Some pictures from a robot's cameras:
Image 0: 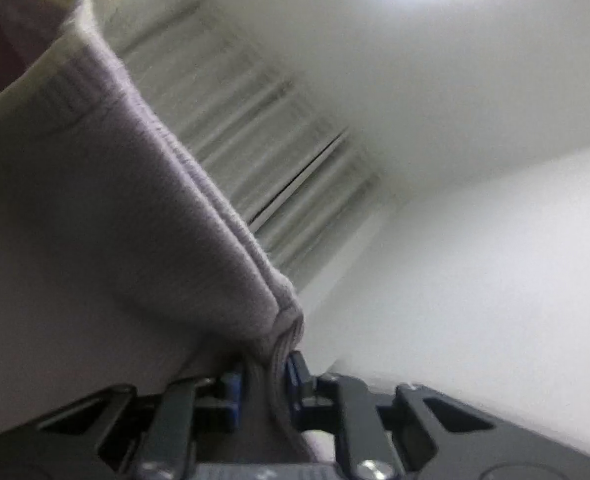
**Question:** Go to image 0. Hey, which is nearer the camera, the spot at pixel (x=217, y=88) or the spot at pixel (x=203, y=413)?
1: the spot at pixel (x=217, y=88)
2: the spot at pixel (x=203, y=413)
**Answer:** 2

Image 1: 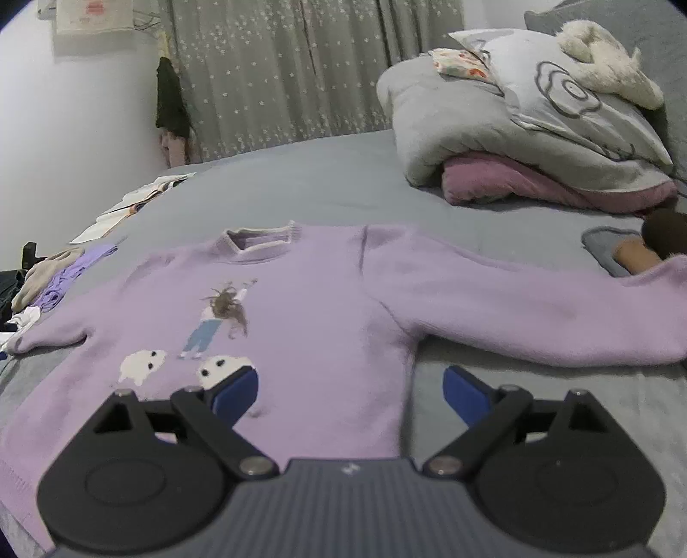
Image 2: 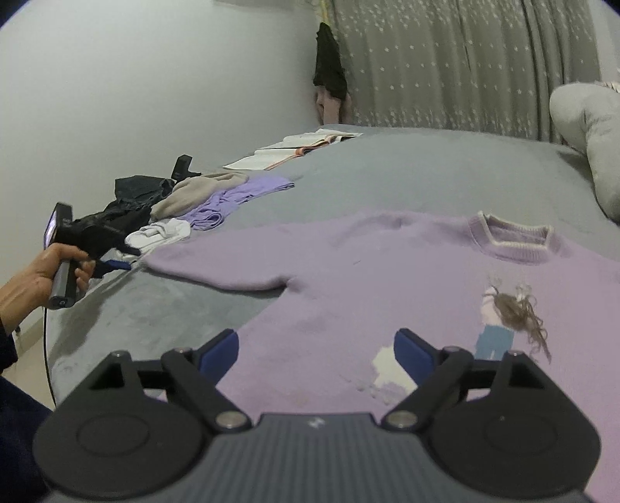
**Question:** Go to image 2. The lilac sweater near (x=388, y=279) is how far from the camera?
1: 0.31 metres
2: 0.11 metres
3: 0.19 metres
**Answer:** 1

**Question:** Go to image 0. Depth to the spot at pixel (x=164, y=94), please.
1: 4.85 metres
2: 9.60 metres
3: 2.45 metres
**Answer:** 3

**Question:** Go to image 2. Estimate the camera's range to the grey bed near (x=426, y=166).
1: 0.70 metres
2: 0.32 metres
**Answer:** 1

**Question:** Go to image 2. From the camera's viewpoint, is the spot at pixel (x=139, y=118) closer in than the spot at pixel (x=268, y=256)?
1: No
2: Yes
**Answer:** 1

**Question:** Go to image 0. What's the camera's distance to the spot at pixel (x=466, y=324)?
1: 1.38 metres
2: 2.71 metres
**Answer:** 1

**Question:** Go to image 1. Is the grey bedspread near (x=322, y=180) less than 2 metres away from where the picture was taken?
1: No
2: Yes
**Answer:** 2

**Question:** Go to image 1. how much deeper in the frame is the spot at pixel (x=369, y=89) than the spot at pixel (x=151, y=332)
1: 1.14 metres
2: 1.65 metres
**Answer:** 2

